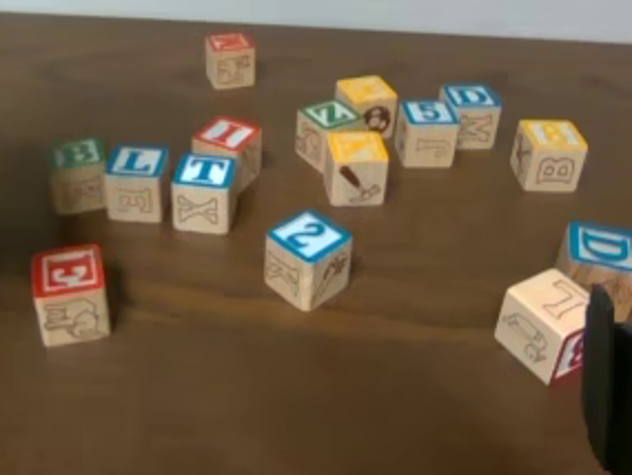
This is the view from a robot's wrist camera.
[request] which way does the block at pixel (309, 243) need to move to get to the yellow-faced cube at pixel (551, 149)? left or right?
[reply] right
[request] Considering only the image's vertical axis, to reach the yellow-faced cube at pixel (551, 149), which way does the block at pixel (309, 243) need to move?
[reply] up
[request] Is the block at pixel (309, 243) slimmer than 2 centimeters? True or false?
[reply] false
